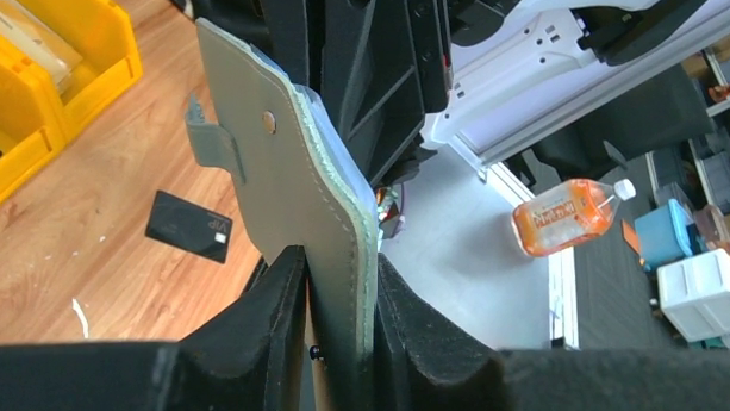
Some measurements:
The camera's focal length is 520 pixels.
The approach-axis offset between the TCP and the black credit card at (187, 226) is 21.6 centimetres.
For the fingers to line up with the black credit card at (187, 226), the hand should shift 15.7 centimetres to the left.
